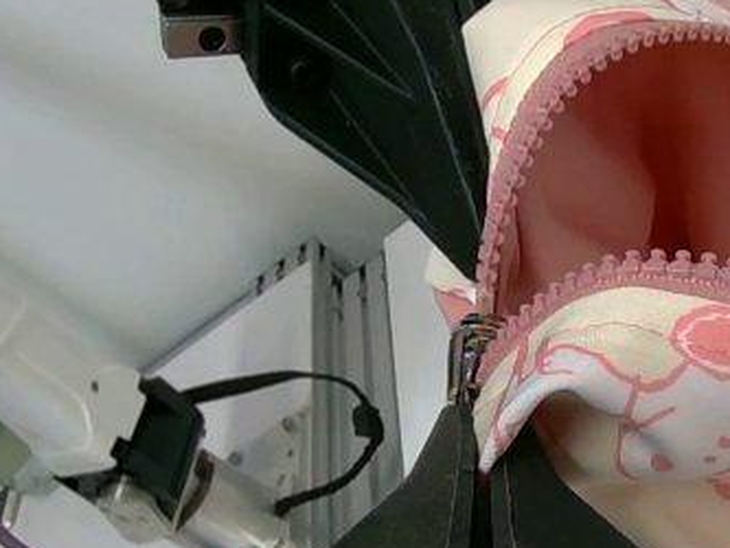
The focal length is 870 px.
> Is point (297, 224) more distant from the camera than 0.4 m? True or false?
true
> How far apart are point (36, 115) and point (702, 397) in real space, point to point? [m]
around 0.830 m
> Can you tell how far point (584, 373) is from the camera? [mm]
around 110 mm
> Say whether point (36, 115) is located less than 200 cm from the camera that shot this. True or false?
true
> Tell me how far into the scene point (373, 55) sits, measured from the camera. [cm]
around 18.0 cm
